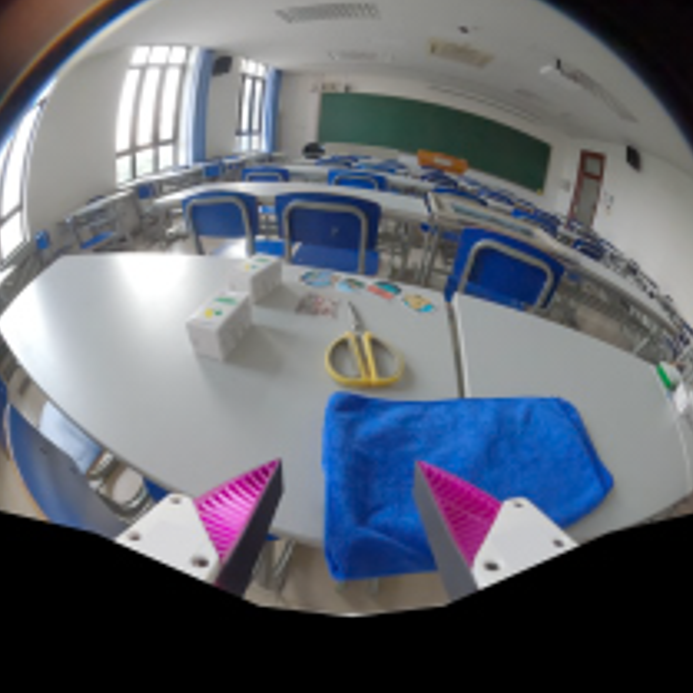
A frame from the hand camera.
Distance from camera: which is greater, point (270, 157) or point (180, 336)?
point (270, 157)

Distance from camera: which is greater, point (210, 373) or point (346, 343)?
point (346, 343)

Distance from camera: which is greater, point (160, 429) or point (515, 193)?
point (515, 193)

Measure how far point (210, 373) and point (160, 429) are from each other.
83 millimeters

